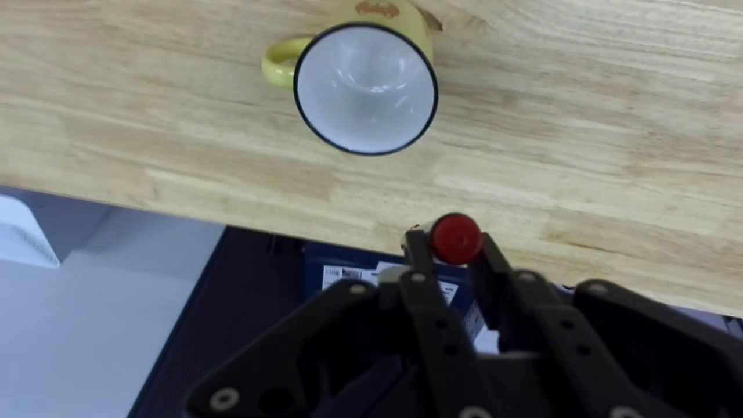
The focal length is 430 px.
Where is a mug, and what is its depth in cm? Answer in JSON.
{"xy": [362, 82], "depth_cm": 35.3}
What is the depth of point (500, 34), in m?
0.332
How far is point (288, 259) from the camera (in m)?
1.223
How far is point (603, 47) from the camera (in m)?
0.327
